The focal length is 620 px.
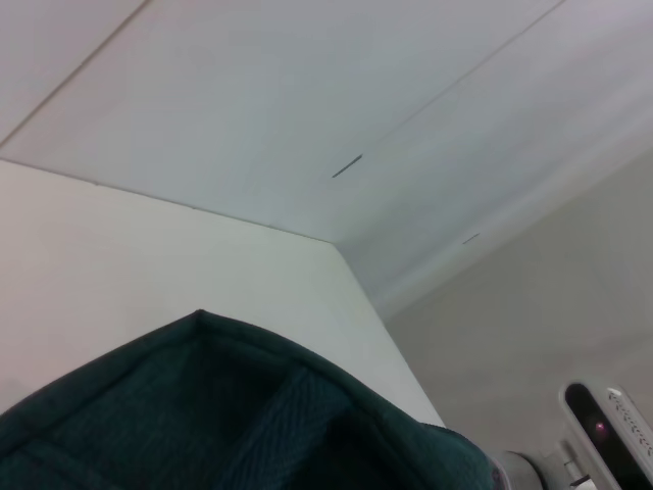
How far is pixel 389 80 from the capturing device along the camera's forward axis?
0.576 meters

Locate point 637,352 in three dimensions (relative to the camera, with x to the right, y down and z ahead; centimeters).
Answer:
(71.5, 23.7, 141.7)

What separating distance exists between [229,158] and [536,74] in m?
0.389

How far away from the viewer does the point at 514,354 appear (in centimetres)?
149.5

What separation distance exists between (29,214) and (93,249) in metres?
0.052

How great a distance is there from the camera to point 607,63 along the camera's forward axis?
31.74 inches

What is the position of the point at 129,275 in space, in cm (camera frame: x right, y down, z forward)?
(-14.3, 2.0, 46.8)

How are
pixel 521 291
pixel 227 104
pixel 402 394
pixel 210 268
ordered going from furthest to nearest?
pixel 521 291, pixel 402 394, pixel 210 268, pixel 227 104

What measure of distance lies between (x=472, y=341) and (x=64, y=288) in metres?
1.260

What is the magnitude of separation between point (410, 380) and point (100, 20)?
0.646 metres

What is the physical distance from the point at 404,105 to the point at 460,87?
0.237 feet

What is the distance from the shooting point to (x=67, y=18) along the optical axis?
0.349 metres

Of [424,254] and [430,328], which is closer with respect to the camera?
[424,254]

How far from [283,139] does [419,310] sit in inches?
41.66

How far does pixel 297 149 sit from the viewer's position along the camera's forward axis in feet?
2.008

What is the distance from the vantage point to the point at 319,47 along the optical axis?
0.482 meters

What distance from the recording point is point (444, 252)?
4.345 feet

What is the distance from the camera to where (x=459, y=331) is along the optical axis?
153.4cm

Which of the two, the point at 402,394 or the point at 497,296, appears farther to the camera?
the point at 497,296

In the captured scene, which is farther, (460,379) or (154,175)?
(460,379)

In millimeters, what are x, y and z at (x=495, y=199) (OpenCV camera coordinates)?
(321, -89, 1144)

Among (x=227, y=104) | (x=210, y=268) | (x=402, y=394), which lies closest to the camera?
(x=227, y=104)

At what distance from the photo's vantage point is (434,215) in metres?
1.044
